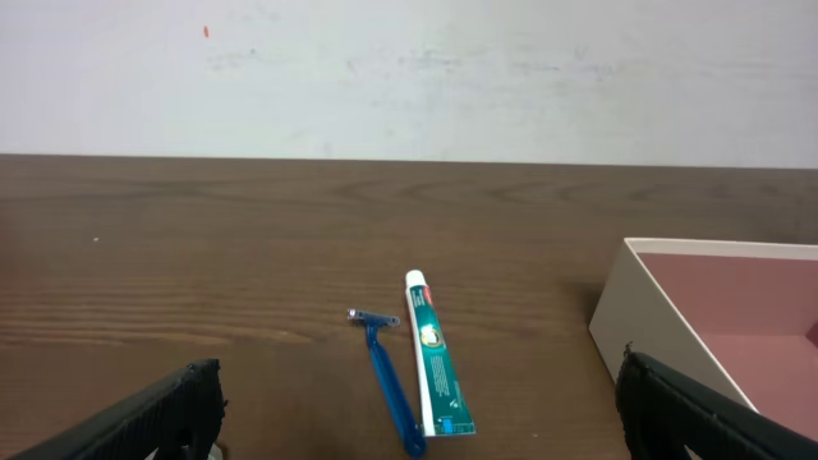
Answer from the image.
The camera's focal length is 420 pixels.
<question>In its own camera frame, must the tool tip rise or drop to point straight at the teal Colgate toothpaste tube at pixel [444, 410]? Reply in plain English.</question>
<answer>Nudge it down.</answer>
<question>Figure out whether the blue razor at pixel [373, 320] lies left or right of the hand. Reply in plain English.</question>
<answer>Left.</answer>
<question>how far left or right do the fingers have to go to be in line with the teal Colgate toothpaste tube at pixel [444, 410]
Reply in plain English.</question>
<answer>Probably 0.021 m right.</answer>
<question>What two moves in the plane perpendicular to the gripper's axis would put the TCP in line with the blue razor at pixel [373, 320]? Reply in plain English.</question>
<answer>It's 0.030 m left and 0.141 m down in the gripper's frame.</answer>
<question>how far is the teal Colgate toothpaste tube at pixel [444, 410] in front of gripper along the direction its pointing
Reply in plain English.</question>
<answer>0.116 m from the fingertips.</answer>
